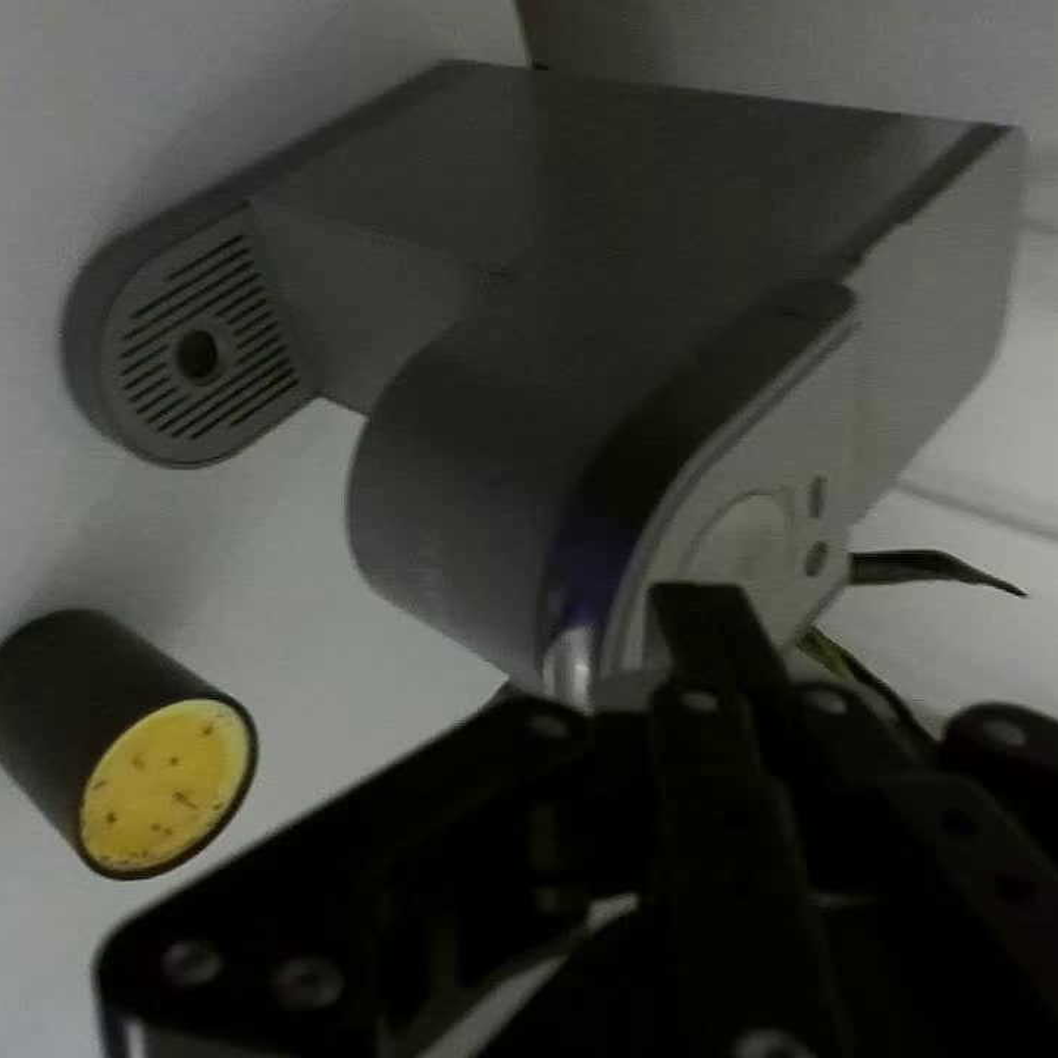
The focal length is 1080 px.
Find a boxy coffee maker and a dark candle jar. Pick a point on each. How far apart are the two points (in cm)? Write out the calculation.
Boxy coffee maker: pixel (588, 294), depth ≈ 36.6 cm
Dark candle jar: pixel (85, 711), depth ≈ 43.5 cm
Offset in the image plane ≈ 25.0 cm
Depth offset = 43.5 - 36.6 = 6.9 cm
Straight-line distance = √(offset in the image plane² + depth offset²) = √(25.0² + 6.9²) = 25.9 cm
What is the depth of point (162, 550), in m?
0.510
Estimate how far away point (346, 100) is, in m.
0.497
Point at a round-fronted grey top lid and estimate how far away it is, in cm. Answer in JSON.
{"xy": [747, 531], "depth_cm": 33.4}
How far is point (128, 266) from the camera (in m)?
0.438
